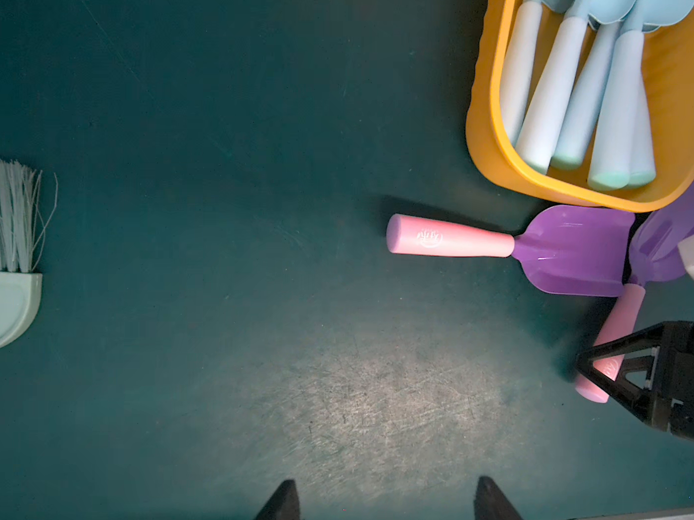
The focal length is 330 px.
Pushing the purple shovel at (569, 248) from its left side in the image, would it travel toward the edge or the middle of the photo? Format: JSON
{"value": "the edge"}
Approaching the pink handle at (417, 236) to sweep it over to the purple shovel: come at it from the left or right, in camera terms? Format: JSON
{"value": "left"}
